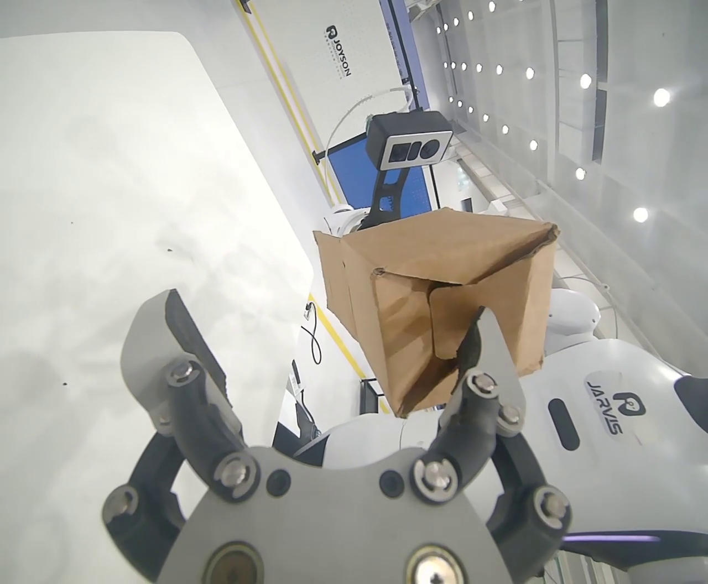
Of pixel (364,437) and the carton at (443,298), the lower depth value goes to the carton at (443,298).
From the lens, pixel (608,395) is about 31.1 cm away.
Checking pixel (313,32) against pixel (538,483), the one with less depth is pixel (538,483).
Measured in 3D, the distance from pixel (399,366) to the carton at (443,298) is 3.7 cm.
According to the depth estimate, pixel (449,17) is 520.7 cm from the camera.
